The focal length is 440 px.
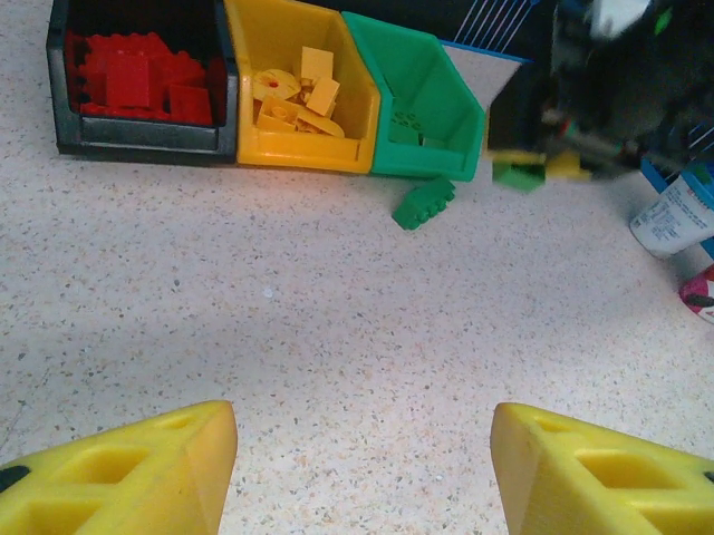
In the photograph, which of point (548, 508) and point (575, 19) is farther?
point (575, 19)

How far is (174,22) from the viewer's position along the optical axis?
1.325 ft

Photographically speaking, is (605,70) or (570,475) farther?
(605,70)

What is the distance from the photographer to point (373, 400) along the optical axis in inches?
11.97

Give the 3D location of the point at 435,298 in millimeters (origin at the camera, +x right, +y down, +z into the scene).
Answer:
(69, 27, 379)

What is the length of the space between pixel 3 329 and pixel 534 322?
1.325 feet

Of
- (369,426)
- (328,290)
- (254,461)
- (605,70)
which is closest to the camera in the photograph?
(605,70)

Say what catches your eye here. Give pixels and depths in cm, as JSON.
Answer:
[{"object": "yellow bin", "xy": [296, 156], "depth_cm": 36.5}, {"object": "black bin", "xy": [140, 134], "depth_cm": 31.2}]

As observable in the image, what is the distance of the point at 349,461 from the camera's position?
0.902 ft

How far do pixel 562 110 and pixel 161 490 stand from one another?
236 millimetres

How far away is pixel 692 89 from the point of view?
193 mm

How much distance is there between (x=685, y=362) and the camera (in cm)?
45.7

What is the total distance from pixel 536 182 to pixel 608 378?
215 mm

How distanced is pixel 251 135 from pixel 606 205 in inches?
19.29

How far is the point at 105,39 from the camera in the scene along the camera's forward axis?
1.228 feet

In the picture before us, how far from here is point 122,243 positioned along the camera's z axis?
30.2cm

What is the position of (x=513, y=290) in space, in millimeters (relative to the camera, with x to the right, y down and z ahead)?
(152, 23, 421)

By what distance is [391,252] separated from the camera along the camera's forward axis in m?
0.391
